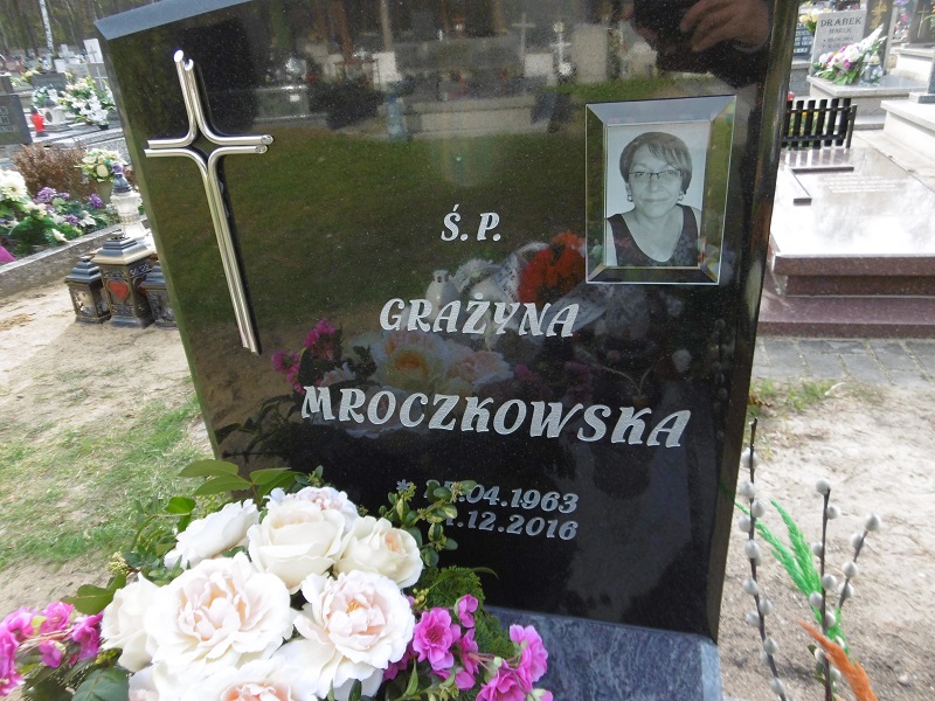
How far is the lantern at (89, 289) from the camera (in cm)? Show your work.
Edges: (81, 257), (96, 323)
Physical size: about 28.9 cm
Apparent size = sqrt((96 - 81)^2 + (323 - 257)^2) = 68 px
Focal length: about 650 px
Depth = focal length * physical size / apparent size = 650 * 28.9 / 68 = 276.2 cm
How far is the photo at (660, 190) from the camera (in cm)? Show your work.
Edges: (660, 99), (660, 283)
Physical size: about 14.9 cm
Apparent size = 283 - 99 = 184 px
Depth = focal length * physical size / apparent size = 650 * 14.9 / 184 = 52.6 cm
